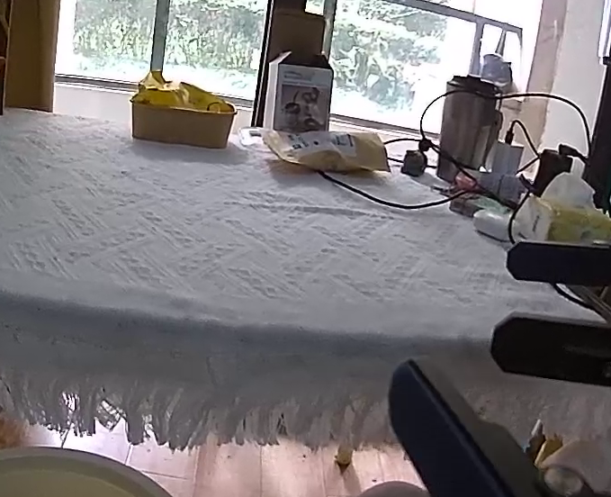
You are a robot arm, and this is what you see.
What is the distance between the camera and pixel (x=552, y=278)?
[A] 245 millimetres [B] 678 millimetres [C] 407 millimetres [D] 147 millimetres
A
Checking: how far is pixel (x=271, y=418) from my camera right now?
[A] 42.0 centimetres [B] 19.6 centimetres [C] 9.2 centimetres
A
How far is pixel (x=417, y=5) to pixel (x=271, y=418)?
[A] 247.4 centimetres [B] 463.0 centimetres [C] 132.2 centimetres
A
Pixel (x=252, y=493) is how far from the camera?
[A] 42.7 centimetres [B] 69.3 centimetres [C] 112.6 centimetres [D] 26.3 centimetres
C
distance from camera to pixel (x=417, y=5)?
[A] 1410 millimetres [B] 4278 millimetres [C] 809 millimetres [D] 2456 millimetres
D
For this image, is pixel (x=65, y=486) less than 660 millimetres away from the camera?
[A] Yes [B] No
A
